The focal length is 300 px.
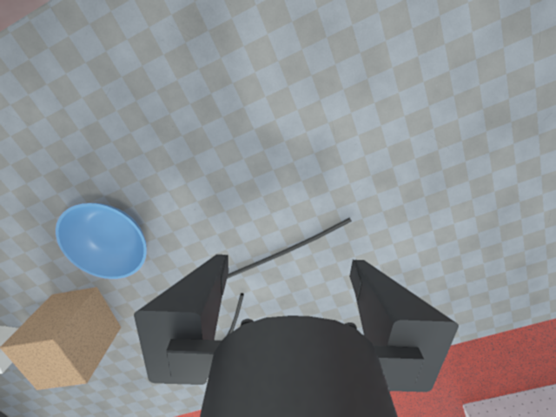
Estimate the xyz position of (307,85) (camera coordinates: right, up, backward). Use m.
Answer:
(0.028, 0.118, -0.292)

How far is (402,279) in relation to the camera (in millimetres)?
392

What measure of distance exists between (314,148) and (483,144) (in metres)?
0.174

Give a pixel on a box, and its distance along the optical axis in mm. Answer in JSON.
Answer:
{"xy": [63, 339], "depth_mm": 343}

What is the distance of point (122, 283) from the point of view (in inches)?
15.93

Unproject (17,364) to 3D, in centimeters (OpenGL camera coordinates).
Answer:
(-29.9, -17.9, -35.0)

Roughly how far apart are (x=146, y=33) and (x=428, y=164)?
30.5cm

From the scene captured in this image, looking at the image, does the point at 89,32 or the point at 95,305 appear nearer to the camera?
the point at 89,32

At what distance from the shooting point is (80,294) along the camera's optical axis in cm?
40.0

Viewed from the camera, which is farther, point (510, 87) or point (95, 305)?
point (95, 305)

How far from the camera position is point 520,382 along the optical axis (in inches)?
69.56

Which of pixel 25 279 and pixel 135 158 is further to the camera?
pixel 25 279

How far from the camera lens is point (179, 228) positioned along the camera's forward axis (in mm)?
366

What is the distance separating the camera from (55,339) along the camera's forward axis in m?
0.333

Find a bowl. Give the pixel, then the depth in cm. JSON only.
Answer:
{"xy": [101, 240], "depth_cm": 37.0}

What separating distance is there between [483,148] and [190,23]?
1.021 feet

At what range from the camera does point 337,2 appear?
0.860 ft

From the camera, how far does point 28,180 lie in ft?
1.121

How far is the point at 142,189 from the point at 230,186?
10.0 cm
